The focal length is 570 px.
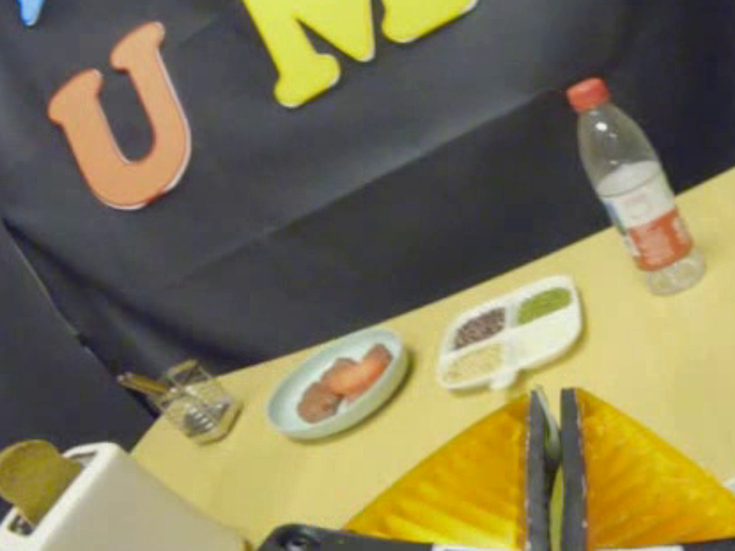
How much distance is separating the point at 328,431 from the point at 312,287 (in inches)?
16.05

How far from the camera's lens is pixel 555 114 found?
0.745 metres

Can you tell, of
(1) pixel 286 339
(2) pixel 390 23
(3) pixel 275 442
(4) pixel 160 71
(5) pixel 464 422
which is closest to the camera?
(5) pixel 464 422

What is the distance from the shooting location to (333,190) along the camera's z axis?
0.892 metres

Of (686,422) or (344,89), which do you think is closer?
(686,422)

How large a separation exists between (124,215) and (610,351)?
0.890 meters

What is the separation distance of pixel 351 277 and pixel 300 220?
0.133 metres

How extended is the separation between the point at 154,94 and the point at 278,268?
40.4 cm

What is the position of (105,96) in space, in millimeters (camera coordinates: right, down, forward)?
(-524, -324, 947)

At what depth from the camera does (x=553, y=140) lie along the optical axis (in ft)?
2.511

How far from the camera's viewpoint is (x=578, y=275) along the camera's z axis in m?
0.619

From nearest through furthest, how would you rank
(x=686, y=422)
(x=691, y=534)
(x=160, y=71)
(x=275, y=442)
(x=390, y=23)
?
1. (x=691, y=534)
2. (x=686, y=422)
3. (x=275, y=442)
4. (x=390, y=23)
5. (x=160, y=71)

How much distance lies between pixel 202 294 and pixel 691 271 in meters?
0.843

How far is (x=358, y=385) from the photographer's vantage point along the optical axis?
667 millimetres

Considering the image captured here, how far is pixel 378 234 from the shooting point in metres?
0.904

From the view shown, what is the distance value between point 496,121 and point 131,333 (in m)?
0.881

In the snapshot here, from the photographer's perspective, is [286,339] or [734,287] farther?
[286,339]

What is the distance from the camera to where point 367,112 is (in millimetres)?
826

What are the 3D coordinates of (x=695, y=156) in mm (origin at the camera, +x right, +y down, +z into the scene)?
(481, -192, 725)

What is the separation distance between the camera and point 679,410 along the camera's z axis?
0.360 meters

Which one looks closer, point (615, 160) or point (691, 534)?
point (691, 534)

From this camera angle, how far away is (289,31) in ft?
2.644

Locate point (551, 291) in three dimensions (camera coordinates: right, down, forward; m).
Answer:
(0.199, 0.023, 0.605)
